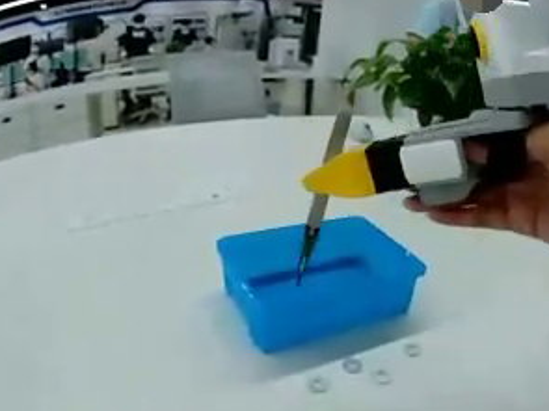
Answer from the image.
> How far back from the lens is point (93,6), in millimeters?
4702 millimeters
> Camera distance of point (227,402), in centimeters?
26 centimeters
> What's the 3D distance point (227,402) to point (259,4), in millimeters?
5937 millimeters
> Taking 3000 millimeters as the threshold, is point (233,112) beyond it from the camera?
No
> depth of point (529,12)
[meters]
0.15 meters
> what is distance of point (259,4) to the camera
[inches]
208 inches
